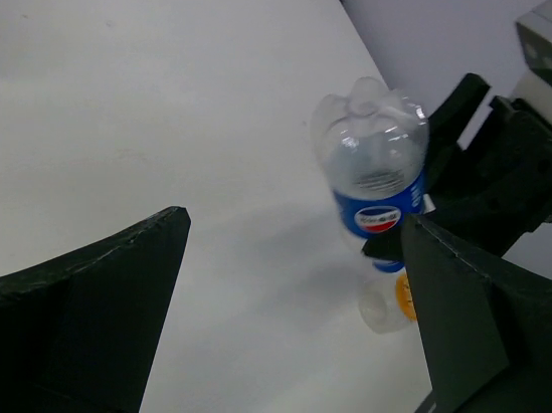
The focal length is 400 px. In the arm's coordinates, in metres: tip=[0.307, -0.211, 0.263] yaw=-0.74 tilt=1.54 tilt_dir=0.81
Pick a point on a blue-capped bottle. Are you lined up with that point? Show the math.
Blue-capped bottle: at (369, 132)
Spot straight below the gripper: (106, 347)
Offset right in the picture ≈ 0.034 m
Offset up in the picture ≈ 0.054 m
Picture right, in the arm's axes = (cos(yaw), sin(yaw)) = (cos(-0.74), sin(-0.74)) = (0.738, -0.674)
Picture up, in the arm's axes = (-sin(yaw), cos(yaw)) = (0.674, 0.738)
Move = offset right · picture right + offset up · picture up = 0.034 · (0.738, -0.674) + 0.054 · (0.674, 0.738) = (0.061, 0.017) m
New position = tip + move = (0.307, -0.211) + (0.061, 0.017) = (0.368, -0.194) m
Distance to move = √(0.061² + 0.017²) = 0.063 m
Lined up (within 0.02 m)? 0.063 ≥ 0.02, so no
